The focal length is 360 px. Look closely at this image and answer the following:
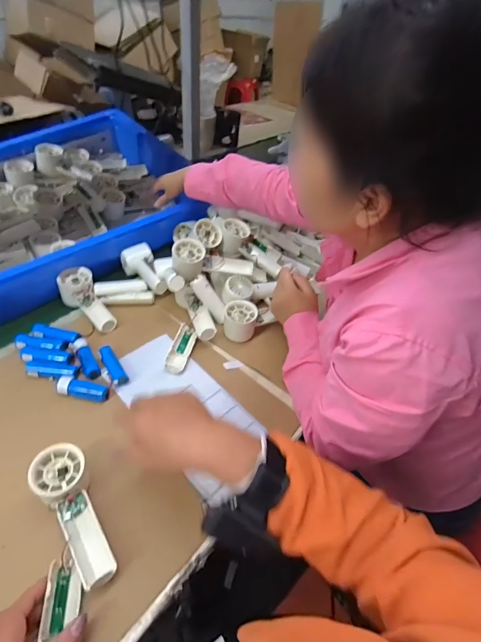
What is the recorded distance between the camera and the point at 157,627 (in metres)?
0.90

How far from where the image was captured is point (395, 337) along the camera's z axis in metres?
0.35

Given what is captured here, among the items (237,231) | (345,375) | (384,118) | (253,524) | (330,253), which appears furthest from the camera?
(237,231)

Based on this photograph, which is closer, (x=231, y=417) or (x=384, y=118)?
(x=384, y=118)

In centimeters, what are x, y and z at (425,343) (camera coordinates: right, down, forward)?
(17.4, 2.1, 33.9)

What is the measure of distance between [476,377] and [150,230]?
0.67 meters

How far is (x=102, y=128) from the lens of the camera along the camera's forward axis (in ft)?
3.09

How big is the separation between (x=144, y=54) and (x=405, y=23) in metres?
1.98

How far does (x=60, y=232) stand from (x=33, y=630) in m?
0.69

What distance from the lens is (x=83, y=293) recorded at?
25.59 inches

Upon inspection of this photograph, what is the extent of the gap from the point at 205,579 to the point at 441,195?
0.72 meters

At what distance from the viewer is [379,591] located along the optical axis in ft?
0.97

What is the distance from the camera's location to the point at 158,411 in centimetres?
35.7

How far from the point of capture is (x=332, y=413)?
0.43m

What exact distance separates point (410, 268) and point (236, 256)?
0.41 meters

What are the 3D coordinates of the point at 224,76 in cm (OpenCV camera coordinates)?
(-5.6, -83.3, 122.3)

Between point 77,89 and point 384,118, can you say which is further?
point 77,89

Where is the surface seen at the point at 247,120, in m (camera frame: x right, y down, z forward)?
(0.031, -0.954, 1.709)

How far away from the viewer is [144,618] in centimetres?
36.5

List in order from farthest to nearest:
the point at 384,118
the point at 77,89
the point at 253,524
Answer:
the point at 77,89, the point at 253,524, the point at 384,118

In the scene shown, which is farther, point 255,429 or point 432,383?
point 255,429

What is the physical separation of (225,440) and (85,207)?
0.69 metres

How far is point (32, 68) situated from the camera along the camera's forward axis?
1051 mm
